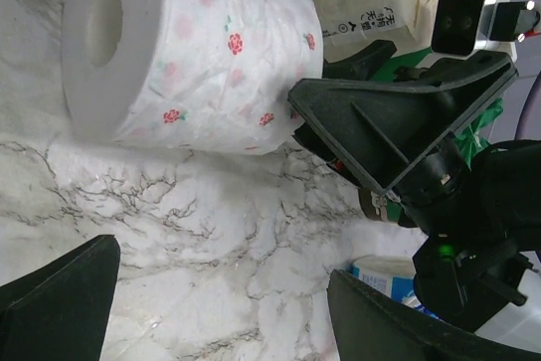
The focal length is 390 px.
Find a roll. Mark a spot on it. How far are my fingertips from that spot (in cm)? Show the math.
Where the fingertips would meet: at (218, 278), depth ≈ 14.9 cm
Roll: at (171, 66), depth ≈ 16.8 cm
Ahead = object depth - fingertip depth = 16.8 - 14.9 = 1.9 cm
Right of the fingertips ≈ -2.1 cm
Down from the fingertips ≈ -9.0 cm
Total distance = √(ahead² + right² + down²) = √(1.9² + (-2.1)² + (-9.0)²) = 9.4 cm
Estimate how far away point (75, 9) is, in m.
0.211
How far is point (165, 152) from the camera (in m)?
0.288
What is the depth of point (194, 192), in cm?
31.1
